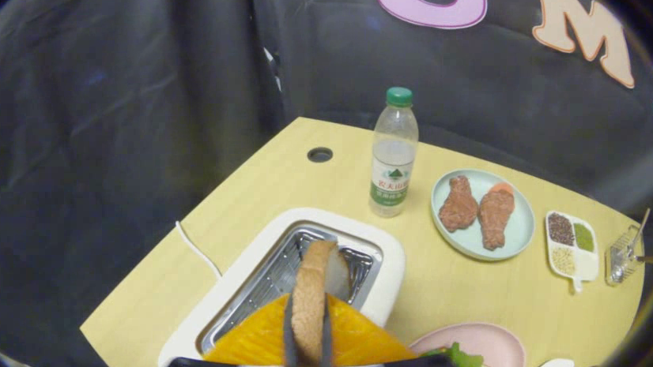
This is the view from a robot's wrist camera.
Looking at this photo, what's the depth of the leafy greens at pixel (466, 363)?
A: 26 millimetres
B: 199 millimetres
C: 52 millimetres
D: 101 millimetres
B
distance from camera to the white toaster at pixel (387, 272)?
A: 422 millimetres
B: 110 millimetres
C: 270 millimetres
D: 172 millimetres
D
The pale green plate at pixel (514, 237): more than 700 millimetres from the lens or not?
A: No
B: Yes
A
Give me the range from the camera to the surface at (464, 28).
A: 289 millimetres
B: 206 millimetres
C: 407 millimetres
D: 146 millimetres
C
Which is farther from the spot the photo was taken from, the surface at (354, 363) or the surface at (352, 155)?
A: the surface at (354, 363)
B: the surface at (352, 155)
B
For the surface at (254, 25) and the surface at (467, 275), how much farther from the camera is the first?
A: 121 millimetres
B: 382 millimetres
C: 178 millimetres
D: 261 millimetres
D
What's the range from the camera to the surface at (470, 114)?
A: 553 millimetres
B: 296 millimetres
A
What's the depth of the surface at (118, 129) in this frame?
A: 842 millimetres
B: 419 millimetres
B
